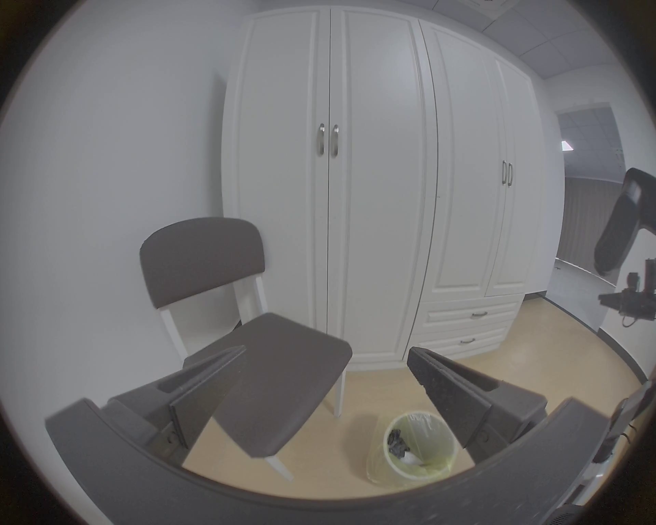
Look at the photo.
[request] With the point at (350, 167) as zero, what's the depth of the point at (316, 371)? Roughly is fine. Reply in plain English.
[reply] Looks like -0.14 m.
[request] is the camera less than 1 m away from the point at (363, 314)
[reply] Yes.
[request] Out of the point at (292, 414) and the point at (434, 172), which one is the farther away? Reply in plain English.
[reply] The point at (434, 172) is the farther one.
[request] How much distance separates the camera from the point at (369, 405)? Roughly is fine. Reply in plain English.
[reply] The point at (369, 405) sits about 0.67 m away.
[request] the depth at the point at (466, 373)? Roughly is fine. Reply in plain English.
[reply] The depth is 0.05 m.
